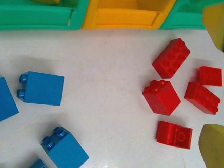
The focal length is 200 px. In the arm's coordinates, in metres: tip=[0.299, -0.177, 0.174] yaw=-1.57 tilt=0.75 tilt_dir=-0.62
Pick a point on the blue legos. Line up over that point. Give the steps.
Blue legos: at (41, 88)
Spot straight below the gripper: (34, 108)
Error right in the picture ≈ 0.001 m
Error up in the picture ≈ 0.022 m
Picture right, in the arm's axes = (cos(yaw), sin(yaw)) = (cos(-1.57), sin(-1.57)) = (0.001, -1.000)
Picture up, in the arm's axes = (-sin(yaw), cos(yaw)) = (1.000, 0.001)
Move = error right · picture right + error up · picture up = 0.001 · (0.001, -1.000) + 0.022 · (1.000, 0.001) = (0.022, -0.001) m
Target = tip + move = (0.299, -0.177) + (0.022, -0.001) = (0.321, -0.178) m
Distance to move = √(0.022² + (-0.001)²) = 0.022 m
Lined up to begin with (within 0.02 m)? 0.022 ≥ 0.02, so no
